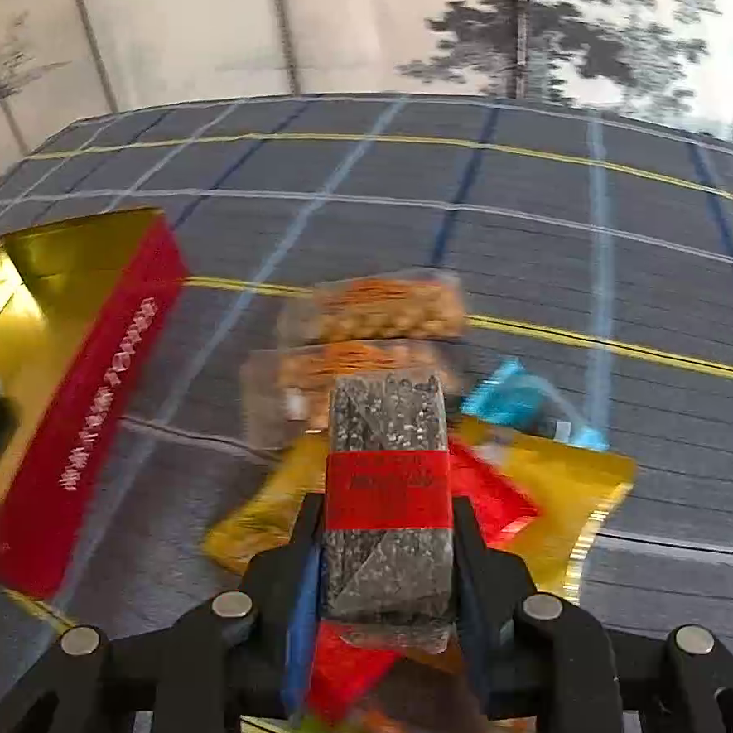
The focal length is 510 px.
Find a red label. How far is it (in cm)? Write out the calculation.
Position in the image: (373, 489)
Edge pixels: (327, 490), (449, 489)
Apparent size = sqrt((449 - 327)^2 + (490 - 489)^2) = 122 px
True size ≈ 2.6 cm
Distance from the camera = focal length * true size / apparent size = 510 * 2.6 / 122 = 10.9 cm
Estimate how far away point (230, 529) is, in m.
0.195
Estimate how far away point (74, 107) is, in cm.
106.7
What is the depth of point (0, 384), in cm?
27.1
